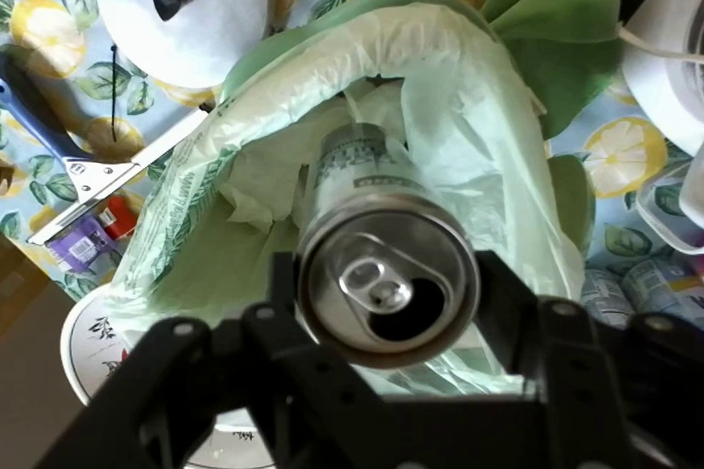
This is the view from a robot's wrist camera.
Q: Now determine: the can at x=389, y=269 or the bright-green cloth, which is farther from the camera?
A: the bright-green cloth
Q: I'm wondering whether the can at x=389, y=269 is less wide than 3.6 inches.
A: yes
